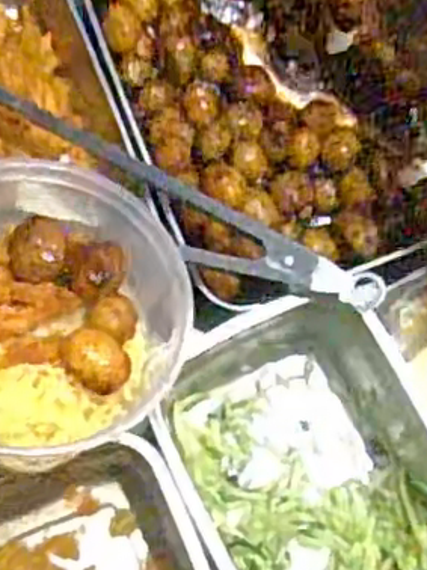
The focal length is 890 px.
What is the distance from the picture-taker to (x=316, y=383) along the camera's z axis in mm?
531

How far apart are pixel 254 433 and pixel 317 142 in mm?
178

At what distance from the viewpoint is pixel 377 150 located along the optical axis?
0.561 m

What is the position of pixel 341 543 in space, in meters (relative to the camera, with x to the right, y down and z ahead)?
(0.075, 0.150, 0.502)

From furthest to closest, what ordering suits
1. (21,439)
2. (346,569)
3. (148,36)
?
(148,36) > (346,569) > (21,439)

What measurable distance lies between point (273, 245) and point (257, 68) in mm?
159

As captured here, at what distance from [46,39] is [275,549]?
1.086ft

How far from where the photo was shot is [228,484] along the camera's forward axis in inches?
19.68

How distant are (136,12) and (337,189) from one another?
15.7cm

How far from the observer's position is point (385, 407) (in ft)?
1.624

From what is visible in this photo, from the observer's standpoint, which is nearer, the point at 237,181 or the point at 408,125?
the point at 237,181

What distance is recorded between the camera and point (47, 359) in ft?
1.202

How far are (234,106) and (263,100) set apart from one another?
0.019 meters

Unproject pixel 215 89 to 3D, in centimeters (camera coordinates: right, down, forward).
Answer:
(0.1, -11.4, 55.7)

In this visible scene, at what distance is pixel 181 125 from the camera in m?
0.540

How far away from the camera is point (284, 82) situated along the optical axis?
0.592 metres

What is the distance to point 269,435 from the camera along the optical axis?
0.523m

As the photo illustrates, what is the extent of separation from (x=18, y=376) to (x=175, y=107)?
0.238m

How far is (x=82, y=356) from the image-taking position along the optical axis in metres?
0.360

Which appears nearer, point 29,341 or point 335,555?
point 29,341

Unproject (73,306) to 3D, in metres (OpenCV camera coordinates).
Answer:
(-0.059, 0.010, 0.377)

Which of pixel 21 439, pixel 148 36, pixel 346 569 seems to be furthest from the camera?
pixel 148 36

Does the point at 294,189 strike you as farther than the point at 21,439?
Yes
